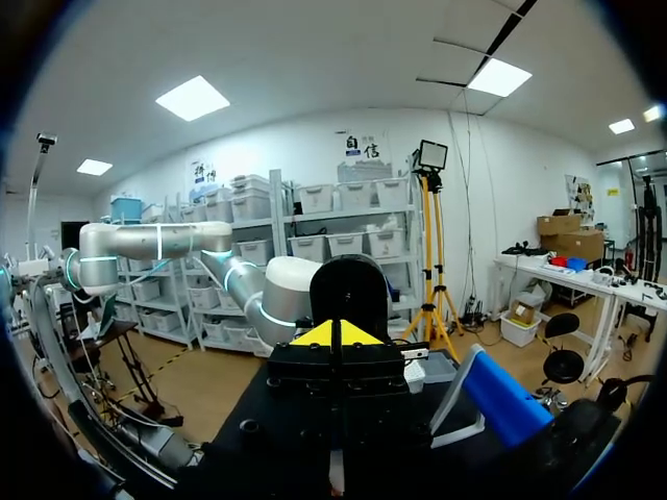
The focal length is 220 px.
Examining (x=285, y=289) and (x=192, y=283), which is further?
(x=192, y=283)

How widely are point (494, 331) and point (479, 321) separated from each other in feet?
0.92

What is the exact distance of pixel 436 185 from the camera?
5.696ft

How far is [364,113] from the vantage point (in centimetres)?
223.5

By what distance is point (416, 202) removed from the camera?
172.8cm

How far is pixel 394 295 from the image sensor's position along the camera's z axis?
1863 millimetres

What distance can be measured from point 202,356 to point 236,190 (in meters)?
1.82

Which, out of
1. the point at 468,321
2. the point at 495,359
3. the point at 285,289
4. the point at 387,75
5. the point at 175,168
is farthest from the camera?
the point at 175,168

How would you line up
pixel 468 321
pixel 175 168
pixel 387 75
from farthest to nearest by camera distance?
pixel 175 168, pixel 468 321, pixel 387 75

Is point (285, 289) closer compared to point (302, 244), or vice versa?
point (285, 289)

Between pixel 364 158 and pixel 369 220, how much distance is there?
27.62 inches

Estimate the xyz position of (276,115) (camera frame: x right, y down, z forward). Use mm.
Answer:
(-716, -1501, 2181)

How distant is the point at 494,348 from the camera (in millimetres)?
1521

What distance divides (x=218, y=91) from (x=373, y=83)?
149.9 cm

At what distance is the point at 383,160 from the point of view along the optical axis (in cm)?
225.6

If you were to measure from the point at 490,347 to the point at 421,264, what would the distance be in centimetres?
114.9

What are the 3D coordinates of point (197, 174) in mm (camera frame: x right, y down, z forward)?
(-1862, -917, 2378)

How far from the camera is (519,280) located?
7.074 feet

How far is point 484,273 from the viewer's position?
7.435ft

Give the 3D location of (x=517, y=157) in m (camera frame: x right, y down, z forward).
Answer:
(2.519, -1.207, 2.139)

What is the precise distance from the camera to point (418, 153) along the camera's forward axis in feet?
4.71

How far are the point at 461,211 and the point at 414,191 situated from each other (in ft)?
3.01

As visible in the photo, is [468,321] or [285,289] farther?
[468,321]
